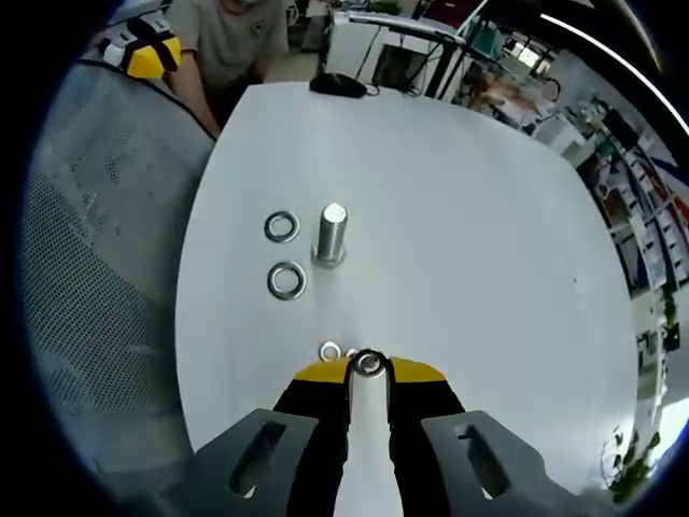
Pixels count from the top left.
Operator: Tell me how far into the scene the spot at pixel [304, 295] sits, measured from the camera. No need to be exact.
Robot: 20cm
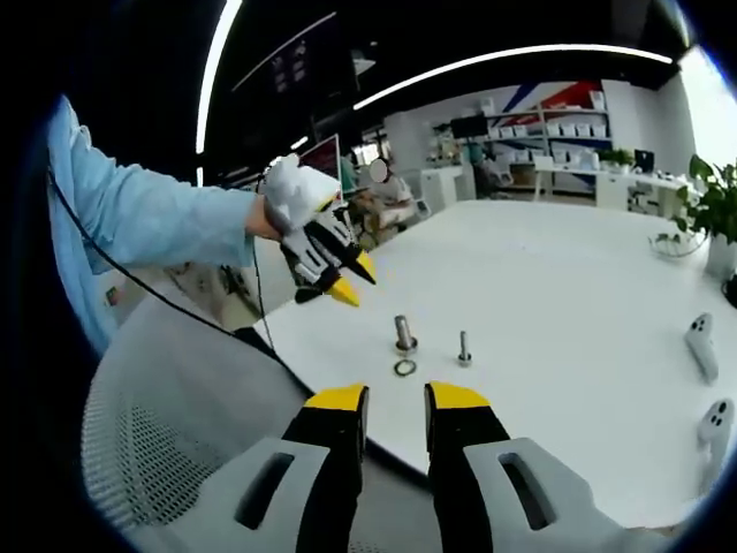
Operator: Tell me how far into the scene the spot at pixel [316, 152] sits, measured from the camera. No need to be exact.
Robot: 87cm
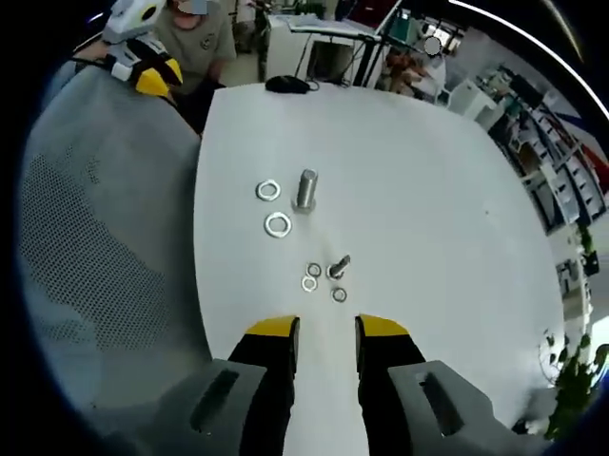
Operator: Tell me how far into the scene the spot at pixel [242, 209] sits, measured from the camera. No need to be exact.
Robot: 26cm
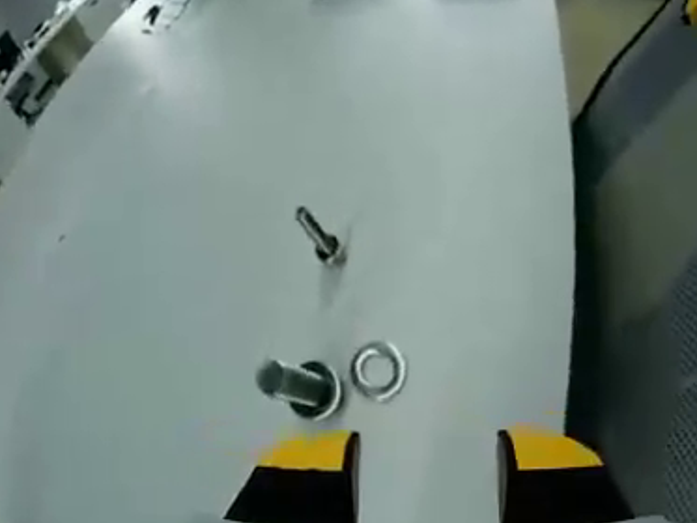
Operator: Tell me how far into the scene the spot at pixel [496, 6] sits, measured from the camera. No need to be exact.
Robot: 38cm
